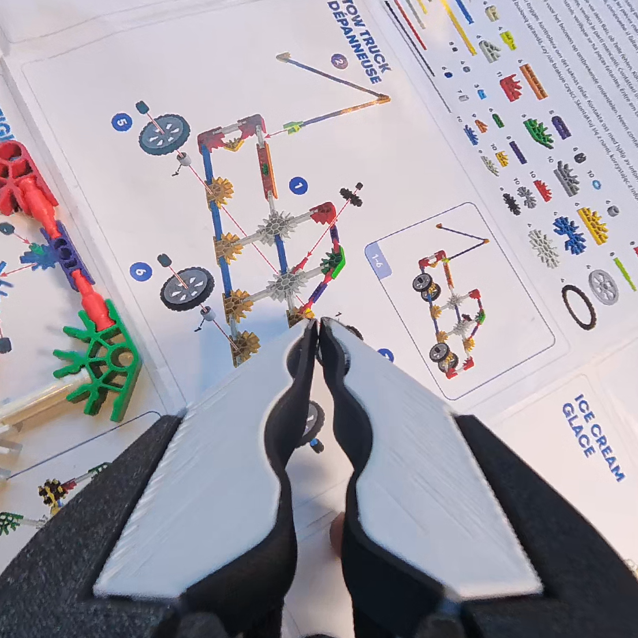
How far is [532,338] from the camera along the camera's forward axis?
0.579ft

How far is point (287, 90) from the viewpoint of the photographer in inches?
7.56

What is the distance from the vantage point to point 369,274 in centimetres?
17.4

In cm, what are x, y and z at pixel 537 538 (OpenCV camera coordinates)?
(3.3, 3.4, 6.7)

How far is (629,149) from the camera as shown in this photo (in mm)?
217

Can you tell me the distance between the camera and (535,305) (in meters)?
0.182

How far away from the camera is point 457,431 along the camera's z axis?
0.089 metres

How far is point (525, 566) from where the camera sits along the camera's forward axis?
63mm

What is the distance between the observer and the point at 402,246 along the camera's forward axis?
0.591 ft

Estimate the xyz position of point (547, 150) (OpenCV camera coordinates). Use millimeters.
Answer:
(99, -70, 210)

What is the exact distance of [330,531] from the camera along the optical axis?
0.140 m

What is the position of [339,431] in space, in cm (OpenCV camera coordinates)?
(0.5, 2.8, 10.8)

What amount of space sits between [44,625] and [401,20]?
9.45 inches

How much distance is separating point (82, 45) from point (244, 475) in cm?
17.6
